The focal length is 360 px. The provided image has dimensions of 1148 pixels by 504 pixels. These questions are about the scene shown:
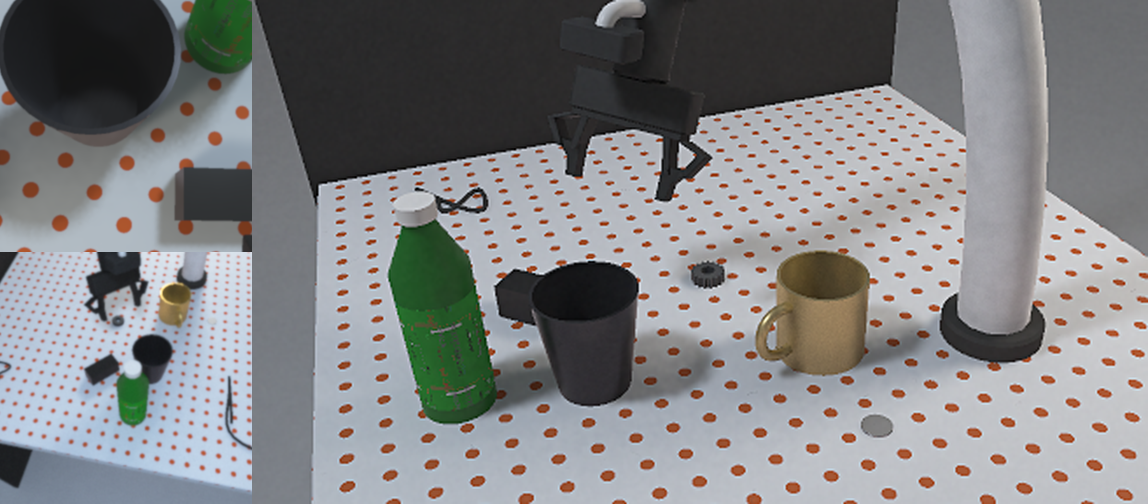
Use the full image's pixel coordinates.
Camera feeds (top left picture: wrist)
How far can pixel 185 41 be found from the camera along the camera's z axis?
289 millimetres

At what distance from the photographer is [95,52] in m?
0.256

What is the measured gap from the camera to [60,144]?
0.265 meters

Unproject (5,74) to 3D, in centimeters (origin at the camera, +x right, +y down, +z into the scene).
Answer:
(-5.7, -2.4, 17.5)

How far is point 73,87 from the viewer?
10.71 inches

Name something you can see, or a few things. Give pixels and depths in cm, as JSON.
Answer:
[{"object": "cup", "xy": [89, 53], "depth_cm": 25.7}, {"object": "block", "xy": [236, 195], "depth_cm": 22.4}]

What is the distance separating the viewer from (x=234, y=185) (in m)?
0.226

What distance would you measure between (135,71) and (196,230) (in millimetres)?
122

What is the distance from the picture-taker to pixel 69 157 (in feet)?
0.862

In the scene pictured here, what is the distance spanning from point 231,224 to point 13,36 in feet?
0.622

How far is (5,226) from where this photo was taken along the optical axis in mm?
249

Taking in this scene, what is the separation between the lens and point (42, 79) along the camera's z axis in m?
0.233

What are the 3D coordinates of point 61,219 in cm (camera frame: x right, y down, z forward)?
(-4.5, 6.6, 25.1)
